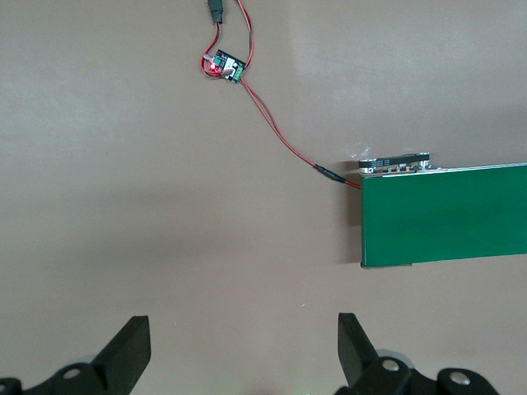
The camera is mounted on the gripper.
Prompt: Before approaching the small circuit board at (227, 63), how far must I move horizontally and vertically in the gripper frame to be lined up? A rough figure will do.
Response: To line the gripper up with the small circuit board at (227, 63) in its own frame, it should move 5 centimetres left and 25 centimetres up.

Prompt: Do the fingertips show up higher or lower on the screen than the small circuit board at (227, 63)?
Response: The fingertips are lower in the picture.

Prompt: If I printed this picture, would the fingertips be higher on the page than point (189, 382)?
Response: Yes.

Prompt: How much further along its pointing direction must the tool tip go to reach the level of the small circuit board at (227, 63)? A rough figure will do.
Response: About 36 centimetres, forward only.

